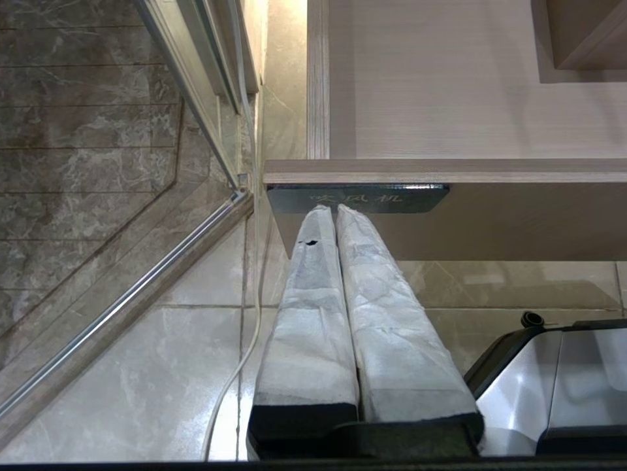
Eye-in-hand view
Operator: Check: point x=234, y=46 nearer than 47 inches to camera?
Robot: Yes
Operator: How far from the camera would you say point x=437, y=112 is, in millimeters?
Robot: Roughly 399 millimeters
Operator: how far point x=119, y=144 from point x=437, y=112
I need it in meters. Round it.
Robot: Roughly 0.47 meters
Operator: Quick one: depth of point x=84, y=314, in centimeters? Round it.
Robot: Roughly 55 centimeters
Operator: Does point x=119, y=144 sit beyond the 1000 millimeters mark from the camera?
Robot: No
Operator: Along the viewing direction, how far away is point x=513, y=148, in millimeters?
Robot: Roughly 391 millimeters
